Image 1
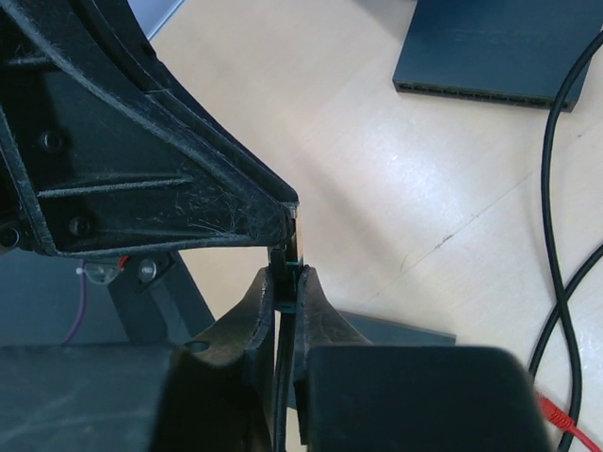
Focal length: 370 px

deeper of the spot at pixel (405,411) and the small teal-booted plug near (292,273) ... the small teal-booted plug near (292,273)
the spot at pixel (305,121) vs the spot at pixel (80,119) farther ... the spot at pixel (305,121)
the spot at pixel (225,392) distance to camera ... 1.9 in
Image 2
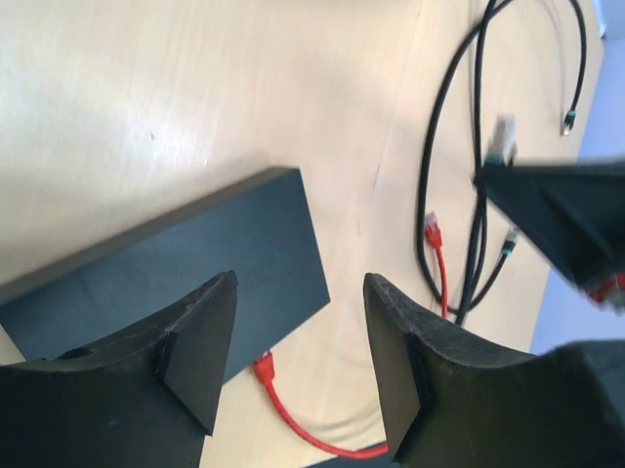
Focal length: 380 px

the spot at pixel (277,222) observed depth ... 8.8 in
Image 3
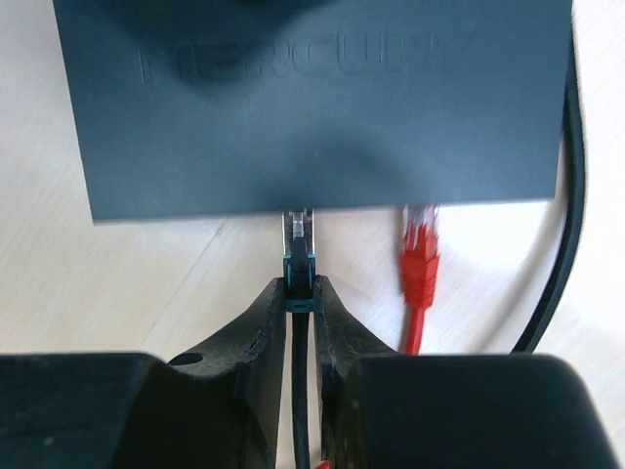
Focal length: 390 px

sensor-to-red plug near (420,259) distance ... 6.1 in
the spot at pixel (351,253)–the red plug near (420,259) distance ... 1.1 in
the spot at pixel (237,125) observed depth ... 4.8 in
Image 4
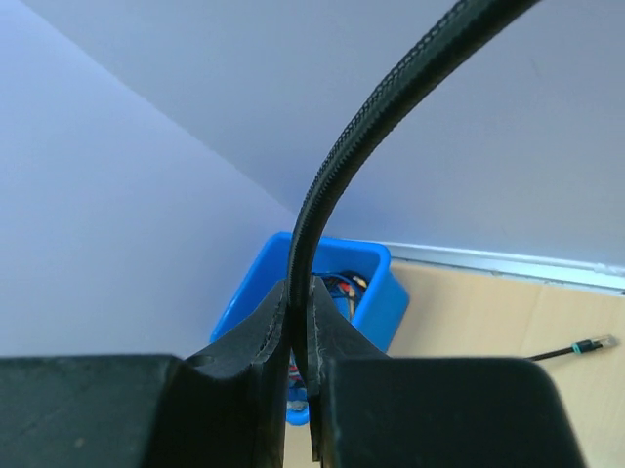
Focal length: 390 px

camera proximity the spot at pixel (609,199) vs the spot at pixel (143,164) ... the spot at pixel (609,199)
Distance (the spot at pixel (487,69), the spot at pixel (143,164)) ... 25.2 in
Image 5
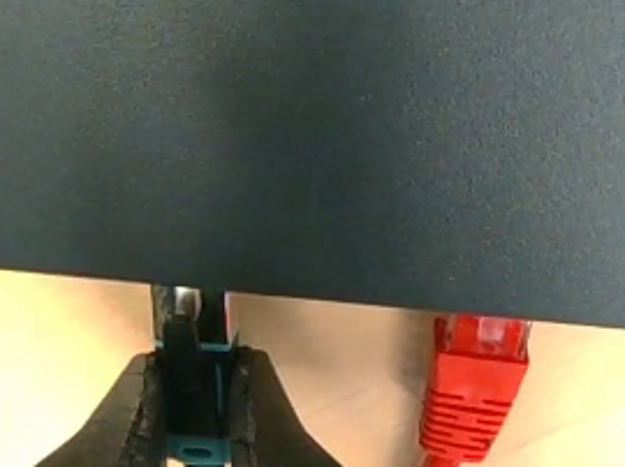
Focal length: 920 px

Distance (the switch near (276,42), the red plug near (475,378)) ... 2.6 in
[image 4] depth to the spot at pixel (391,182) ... 23.4 in
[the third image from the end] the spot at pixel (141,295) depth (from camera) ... 6.3 in
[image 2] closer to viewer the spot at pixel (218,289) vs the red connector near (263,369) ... the spot at pixel (218,289)
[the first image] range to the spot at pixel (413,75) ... 14.2 in
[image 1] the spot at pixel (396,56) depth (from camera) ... 15.4 in
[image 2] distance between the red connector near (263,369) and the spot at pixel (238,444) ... 2.4 in
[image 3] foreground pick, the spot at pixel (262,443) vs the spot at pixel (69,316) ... the spot at pixel (262,443)
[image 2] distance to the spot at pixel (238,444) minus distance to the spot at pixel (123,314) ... 3.5 in
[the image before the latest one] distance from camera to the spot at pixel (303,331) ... 4.3 in
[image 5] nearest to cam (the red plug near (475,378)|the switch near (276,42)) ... the switch
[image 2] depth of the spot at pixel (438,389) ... 2.5 in
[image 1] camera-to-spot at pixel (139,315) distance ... 19.1 in
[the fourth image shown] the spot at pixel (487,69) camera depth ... 13.1 in
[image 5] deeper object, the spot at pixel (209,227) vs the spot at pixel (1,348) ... the spot at pixel (1,348)
